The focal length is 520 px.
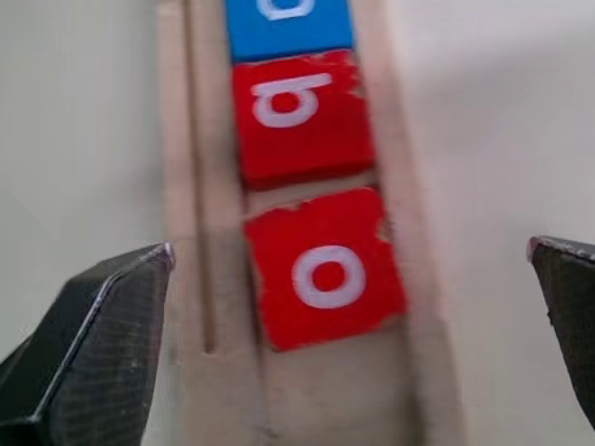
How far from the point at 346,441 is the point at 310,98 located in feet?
0.265

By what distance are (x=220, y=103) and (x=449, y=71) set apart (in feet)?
0.206

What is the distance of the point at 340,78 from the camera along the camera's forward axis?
12.9 centimetres

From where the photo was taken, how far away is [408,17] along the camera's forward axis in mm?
143

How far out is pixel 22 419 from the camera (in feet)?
0.180

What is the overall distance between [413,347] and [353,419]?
0.067 feet

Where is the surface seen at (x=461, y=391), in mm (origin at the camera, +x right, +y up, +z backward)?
(37, -38, -114)

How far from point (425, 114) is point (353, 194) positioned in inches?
1.28

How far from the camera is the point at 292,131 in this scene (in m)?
0.126

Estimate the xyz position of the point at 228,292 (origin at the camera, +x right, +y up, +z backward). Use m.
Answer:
(-0.016, -0.016, -0.119)

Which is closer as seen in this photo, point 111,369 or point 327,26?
point 111,369

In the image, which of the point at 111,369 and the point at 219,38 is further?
the point at 219,38

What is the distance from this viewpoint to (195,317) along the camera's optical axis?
0.387 ft

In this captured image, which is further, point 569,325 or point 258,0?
point 258,0

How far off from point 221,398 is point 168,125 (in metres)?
0.069

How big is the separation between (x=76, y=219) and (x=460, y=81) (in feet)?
0.352

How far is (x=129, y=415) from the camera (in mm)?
75

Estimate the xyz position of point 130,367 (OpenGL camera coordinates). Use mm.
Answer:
(-25, -21, -76)

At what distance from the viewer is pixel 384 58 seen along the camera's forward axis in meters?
0.137

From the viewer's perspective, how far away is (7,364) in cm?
6.2

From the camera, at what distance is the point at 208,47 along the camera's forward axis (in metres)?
0.137
